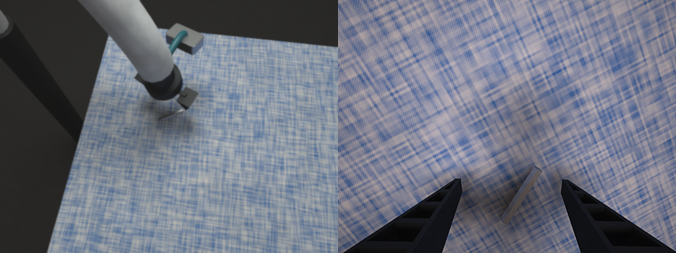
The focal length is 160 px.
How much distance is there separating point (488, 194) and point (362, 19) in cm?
17.8

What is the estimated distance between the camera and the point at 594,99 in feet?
0.491

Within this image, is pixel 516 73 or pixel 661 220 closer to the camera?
pixel 516 73

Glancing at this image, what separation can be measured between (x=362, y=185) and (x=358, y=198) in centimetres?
1.3

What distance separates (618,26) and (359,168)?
262mm

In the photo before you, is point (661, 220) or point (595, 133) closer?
point (595, 133)

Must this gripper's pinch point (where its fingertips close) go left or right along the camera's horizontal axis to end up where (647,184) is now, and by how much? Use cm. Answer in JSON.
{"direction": "right", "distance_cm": 14.9}

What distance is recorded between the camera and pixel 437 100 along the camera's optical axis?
0.444 ft

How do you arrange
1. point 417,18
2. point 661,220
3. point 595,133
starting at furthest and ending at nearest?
point 661,220 → point 595,133 → point 417,18

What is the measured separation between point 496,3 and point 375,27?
97 millimetres

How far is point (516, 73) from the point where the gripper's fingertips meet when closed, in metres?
0.095

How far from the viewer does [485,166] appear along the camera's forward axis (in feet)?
0.486

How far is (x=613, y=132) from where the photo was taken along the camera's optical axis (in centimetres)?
15.7

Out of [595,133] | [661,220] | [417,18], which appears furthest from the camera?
[661,220]

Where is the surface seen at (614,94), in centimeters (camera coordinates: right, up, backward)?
(10.3, 3.1, -15.1)

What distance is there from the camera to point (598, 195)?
16.5cm

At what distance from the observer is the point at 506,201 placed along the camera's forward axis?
15.6 cm

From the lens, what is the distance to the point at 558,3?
0.134 metres

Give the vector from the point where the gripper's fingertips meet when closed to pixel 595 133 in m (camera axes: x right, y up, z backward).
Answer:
(0.084, 0.039, -0.032)

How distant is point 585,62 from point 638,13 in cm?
6.4

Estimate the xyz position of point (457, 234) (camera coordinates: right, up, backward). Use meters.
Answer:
(-0.049, -0.107, -0.155)

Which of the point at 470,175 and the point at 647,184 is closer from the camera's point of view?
the point at 470,175

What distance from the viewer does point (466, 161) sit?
14.6 centimetres

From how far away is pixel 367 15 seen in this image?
121 millimetres

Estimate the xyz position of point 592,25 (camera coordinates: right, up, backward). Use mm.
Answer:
(76, 90, -139)

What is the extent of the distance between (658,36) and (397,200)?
0.937 feet

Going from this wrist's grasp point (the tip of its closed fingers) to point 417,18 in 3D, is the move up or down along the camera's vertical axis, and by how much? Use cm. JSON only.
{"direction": "up", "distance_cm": 13.2}
